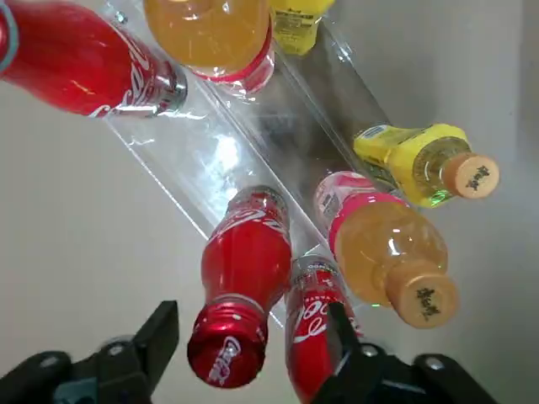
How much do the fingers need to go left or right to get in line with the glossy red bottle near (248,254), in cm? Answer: 0.3 cm left
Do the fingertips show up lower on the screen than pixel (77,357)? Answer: no
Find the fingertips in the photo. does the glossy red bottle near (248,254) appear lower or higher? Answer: higher
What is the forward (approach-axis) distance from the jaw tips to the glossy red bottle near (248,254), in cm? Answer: around 0.6 cm
